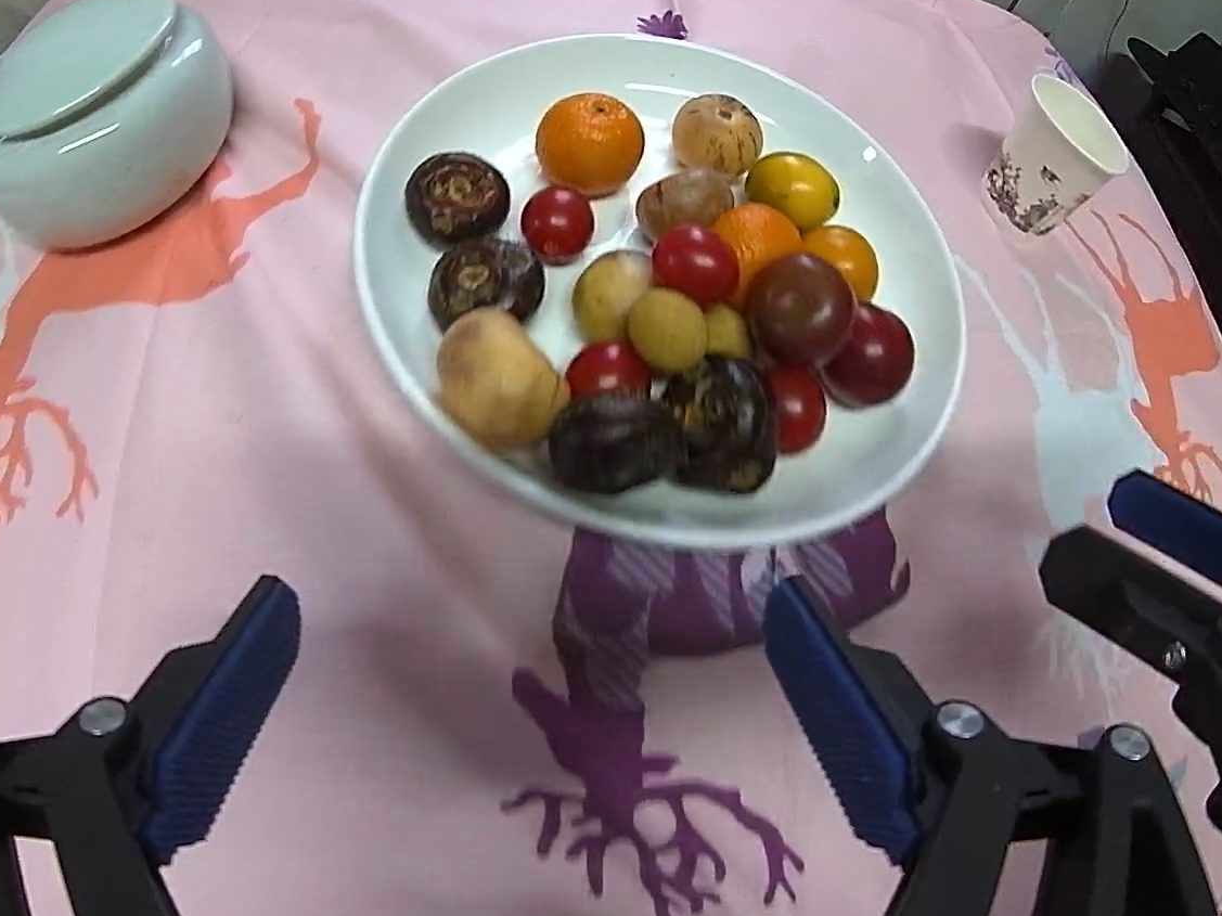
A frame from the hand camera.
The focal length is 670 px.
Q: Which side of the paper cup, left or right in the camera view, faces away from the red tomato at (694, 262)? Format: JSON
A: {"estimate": "right"}
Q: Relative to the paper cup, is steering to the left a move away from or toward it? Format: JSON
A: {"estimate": "away from"}
